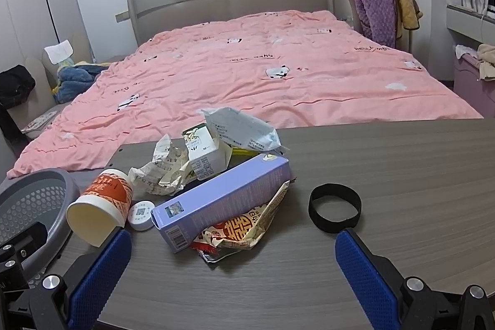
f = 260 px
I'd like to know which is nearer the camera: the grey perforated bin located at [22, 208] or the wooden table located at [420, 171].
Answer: wooden table
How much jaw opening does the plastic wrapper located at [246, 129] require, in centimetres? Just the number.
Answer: 4.1
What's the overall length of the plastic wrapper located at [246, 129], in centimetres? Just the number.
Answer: 10.2
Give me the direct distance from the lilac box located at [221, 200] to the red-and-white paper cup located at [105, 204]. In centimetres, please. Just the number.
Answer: 12.3
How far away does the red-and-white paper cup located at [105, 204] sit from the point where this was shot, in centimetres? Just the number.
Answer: 24.0
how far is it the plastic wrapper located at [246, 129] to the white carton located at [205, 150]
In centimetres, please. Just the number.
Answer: 5.7
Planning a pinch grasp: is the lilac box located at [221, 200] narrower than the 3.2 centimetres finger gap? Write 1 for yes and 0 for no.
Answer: 0
